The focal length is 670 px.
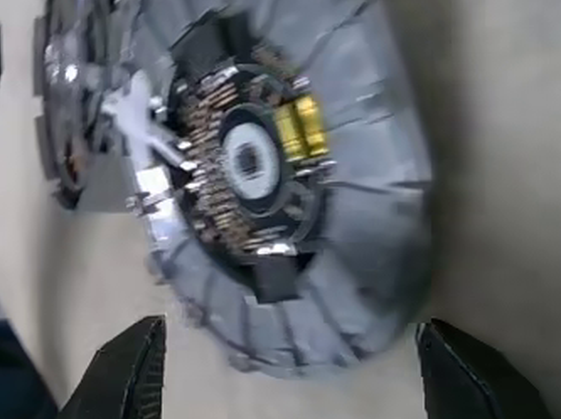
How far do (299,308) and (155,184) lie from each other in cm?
4.9

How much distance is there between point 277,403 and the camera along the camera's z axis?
0.141 m

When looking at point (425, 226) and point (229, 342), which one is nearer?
point (425, 226)

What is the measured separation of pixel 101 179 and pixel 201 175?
0.061 meters

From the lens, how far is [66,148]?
19.5cm

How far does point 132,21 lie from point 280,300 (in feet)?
0.244

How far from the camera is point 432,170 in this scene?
103mm

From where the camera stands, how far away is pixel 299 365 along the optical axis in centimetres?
11.7

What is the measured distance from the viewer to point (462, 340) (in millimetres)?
95

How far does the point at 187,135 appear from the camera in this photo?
13.7 centimetres

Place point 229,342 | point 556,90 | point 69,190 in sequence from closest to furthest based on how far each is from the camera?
point 556,90 < point 229,342 < point 69,190

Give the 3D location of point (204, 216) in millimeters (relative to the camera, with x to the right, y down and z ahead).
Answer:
(-16, 1, 137)

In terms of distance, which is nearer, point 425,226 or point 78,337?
point 425,226

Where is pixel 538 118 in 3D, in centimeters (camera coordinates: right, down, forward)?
(3.3, -1.2, 9.1)

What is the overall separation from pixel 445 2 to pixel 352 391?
2.61 inches

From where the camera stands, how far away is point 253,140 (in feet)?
0.392

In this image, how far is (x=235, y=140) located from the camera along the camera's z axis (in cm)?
12.5

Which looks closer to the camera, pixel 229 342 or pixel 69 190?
pixel 229 342

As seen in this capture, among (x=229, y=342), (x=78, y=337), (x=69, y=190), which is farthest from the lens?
(x=78, y=337)

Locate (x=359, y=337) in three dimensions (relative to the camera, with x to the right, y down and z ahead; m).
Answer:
(0.012, 0.020, 0.105)

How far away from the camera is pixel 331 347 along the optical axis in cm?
11.0

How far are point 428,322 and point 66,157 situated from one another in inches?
5.19
